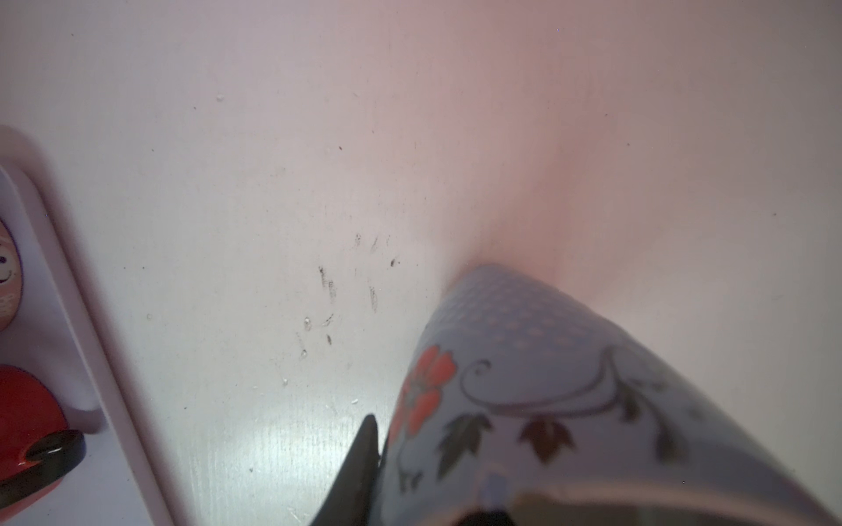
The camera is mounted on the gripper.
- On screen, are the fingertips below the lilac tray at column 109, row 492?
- No.
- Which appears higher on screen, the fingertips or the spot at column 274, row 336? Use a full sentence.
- In the picture, the spot at column 274, row 336 appears higher than the fingertips.
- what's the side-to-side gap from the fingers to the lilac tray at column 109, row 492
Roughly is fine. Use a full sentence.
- For the fingers to line up with the lilac tray, the hand should shift 19 cm to the left.
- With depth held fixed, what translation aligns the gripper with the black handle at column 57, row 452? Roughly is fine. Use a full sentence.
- Relative to where the gripper currently aims, the black handle at column 57, row 452 lies 19 cm to the left and 7 cm down.
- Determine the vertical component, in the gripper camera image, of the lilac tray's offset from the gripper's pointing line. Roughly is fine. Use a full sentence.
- In the tool frame, the lilac tray's up/down displacement from the approach line is 13 cm down.
